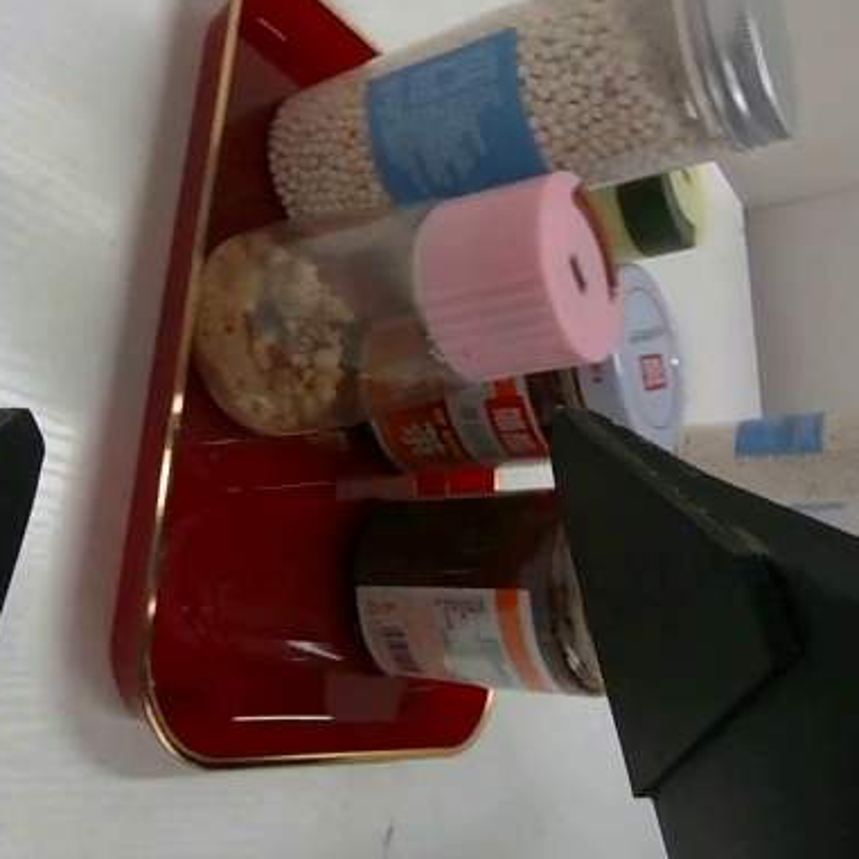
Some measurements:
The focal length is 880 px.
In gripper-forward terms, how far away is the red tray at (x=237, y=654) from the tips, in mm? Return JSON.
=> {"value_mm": 5}
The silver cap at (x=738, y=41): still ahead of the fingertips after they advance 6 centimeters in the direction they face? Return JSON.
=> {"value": true}
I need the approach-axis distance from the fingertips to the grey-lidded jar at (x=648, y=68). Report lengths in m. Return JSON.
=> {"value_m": 0.107}
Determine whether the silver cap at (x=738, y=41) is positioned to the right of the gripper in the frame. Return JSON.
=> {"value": true}
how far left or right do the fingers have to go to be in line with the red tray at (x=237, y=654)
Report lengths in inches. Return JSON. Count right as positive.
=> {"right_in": -0.7}
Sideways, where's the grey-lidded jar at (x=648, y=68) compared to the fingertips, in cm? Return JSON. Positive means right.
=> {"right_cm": 8.7}
